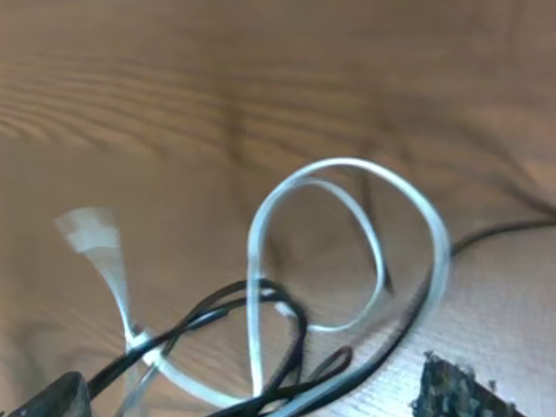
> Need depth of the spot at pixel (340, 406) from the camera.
326 mm.
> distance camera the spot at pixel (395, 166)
316 mm.
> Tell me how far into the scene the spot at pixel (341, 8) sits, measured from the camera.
343 mm.
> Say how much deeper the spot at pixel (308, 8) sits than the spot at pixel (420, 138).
47 mm.
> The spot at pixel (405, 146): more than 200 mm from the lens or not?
Yes.
